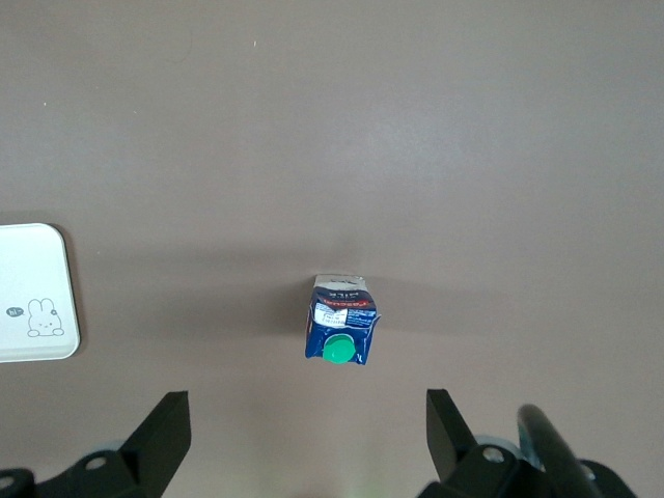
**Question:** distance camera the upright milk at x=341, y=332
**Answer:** 42.7 centimetres, roughly.

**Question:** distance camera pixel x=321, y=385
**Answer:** 65.2 centimetres, roughly.

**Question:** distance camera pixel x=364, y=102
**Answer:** 58.3 centimetres, roughly.

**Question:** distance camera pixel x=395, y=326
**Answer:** 63.3 centimetres, roughly.

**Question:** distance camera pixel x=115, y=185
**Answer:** 60.9 centimetres, roughly.

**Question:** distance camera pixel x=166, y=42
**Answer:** 57.6 centimetres, roughly.

